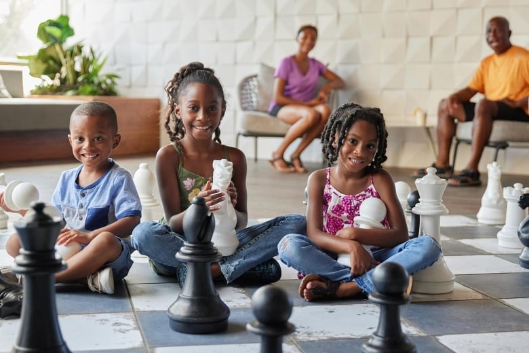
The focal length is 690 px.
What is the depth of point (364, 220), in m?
2.051
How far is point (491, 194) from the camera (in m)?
3.488
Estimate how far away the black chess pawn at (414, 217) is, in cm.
248.0
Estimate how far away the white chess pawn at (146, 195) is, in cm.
284.6
